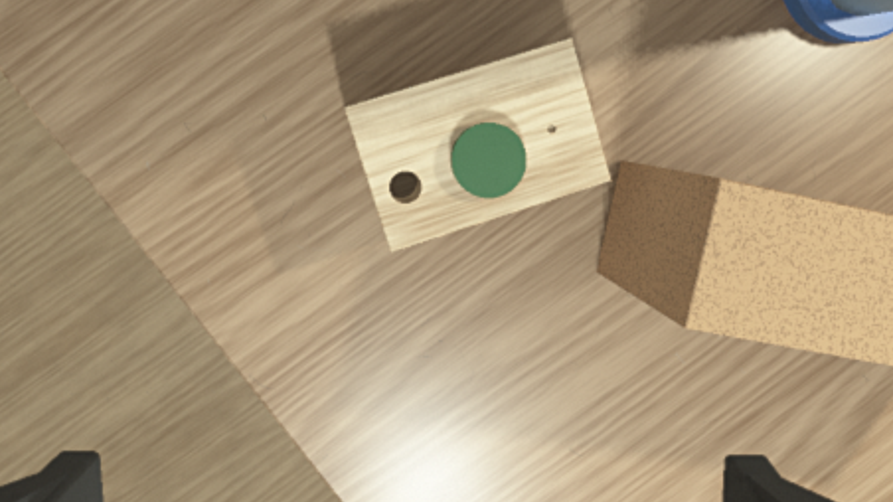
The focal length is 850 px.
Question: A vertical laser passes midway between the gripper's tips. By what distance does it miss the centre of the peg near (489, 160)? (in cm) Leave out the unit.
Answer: 7.7

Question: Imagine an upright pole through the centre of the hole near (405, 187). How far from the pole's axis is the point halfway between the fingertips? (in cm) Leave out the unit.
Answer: 3.2

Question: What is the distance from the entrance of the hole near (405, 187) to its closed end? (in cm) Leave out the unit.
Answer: 3.2

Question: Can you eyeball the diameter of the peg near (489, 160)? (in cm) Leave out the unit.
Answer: 4.1

